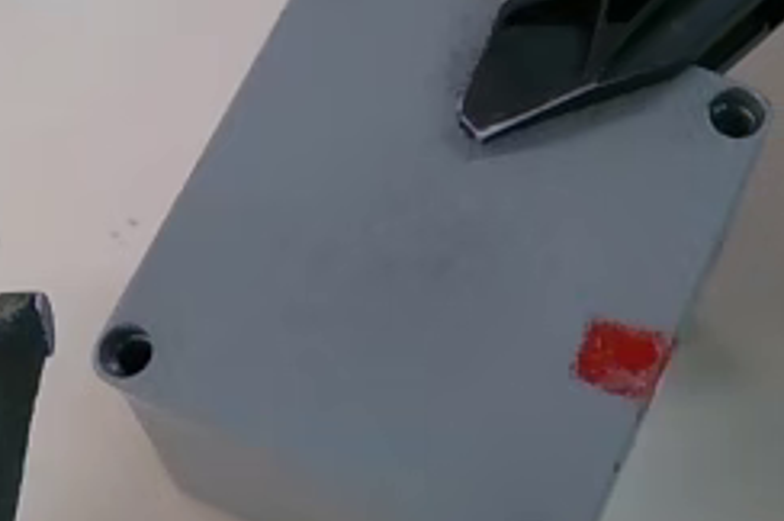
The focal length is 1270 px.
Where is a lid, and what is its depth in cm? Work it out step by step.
Location: (445, 291)
Edge pixels: (199, 160), (656, 388)
Size in pixels = √((656 - 199)² + (388 - 160)²) = 511 px
Physical size ≈ 7.2 cm
Depth = focal length · physical size / size in pixels = 1270 · 7.2 / 511 = 17.9 cm
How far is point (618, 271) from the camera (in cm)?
17.4
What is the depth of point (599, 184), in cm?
17.9
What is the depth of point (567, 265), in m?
0.175
